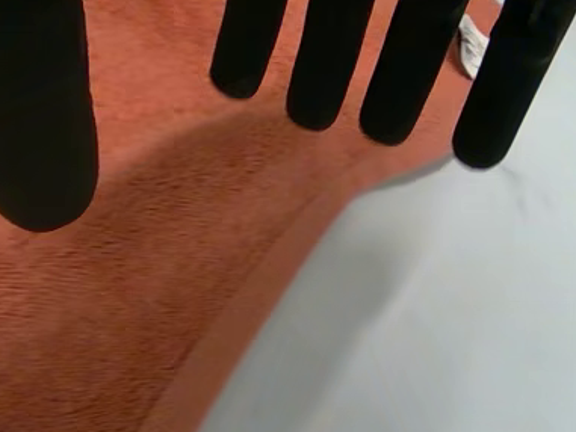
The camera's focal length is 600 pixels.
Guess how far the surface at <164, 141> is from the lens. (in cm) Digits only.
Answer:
21
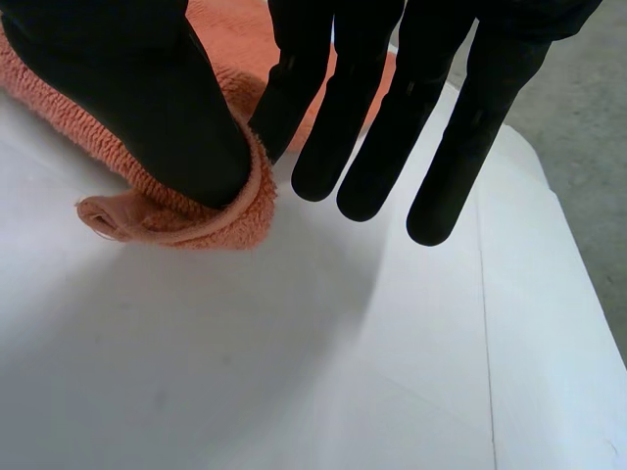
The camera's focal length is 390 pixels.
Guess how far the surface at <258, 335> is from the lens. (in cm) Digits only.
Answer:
15
